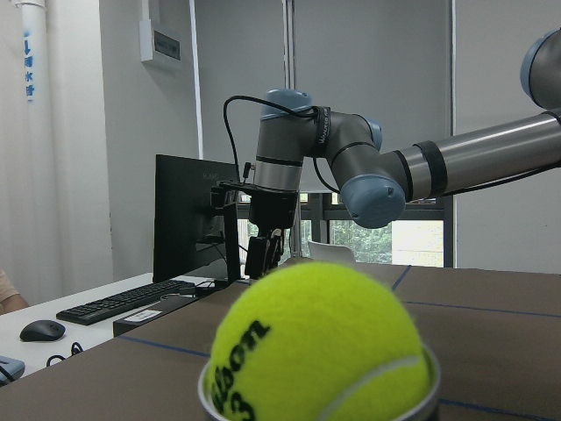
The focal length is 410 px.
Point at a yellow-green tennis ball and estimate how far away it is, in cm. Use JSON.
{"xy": [318, 342], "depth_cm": 14.7}
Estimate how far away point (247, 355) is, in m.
0.15
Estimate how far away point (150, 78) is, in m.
2.49
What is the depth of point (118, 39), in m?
2.26
